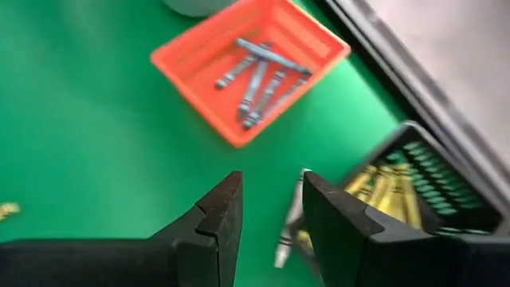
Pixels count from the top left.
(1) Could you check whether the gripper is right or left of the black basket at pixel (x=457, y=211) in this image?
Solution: left
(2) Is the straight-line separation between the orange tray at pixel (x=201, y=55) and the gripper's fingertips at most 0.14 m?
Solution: no
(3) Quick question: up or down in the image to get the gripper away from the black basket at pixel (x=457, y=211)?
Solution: up
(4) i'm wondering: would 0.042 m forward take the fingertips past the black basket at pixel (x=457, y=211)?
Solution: no
